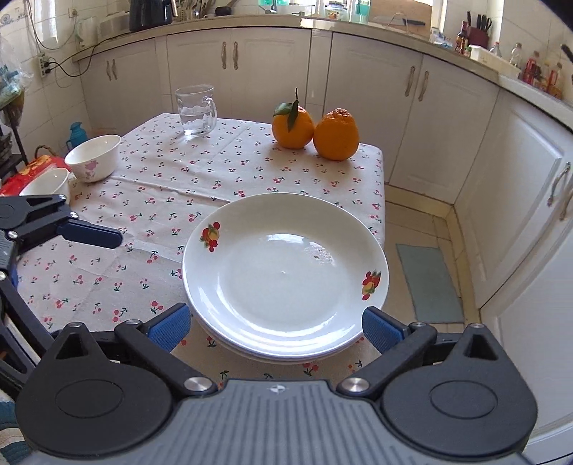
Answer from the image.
Query: From the camera, how far is the spot at (271, 41)?
Result: 90.7 cm
Query: From the camera, how far is the spot at (337, 84)?
Result: 97.5 cm
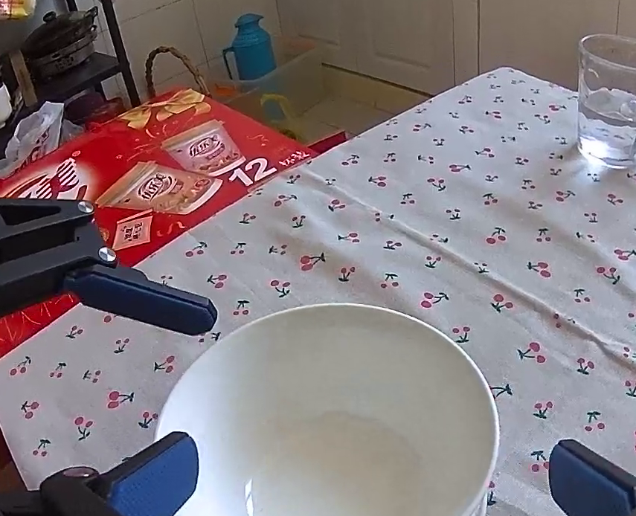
Query: From the camera, how far is the spot at (471, 313)?
Result: 32.0 cm
Query: From the camera, how far is the spot at (633, 82)?
Result: 36.0 cm
